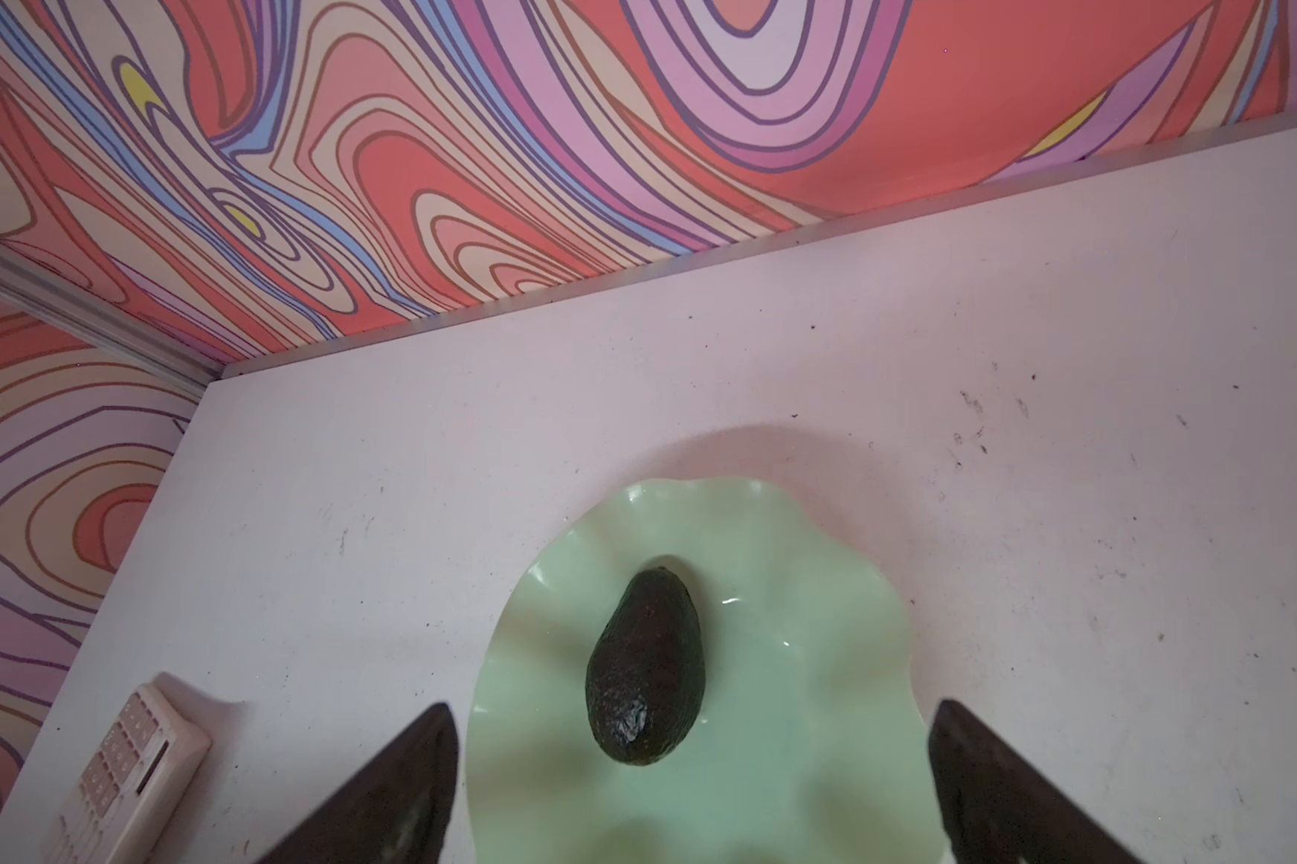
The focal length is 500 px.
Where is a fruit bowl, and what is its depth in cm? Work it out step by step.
Position in the image: (790, 797)
Opposite edges: (477, 684), (909, 684)
Span in the image = 909 - 477 = 432 px
True span: about 21.8 cm
Depth = focal length * true span / span in the image = 500 * 21.8 / 432 = 25.2 cm
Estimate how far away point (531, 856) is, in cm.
24.0
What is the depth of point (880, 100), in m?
0.36
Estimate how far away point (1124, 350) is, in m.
0.30
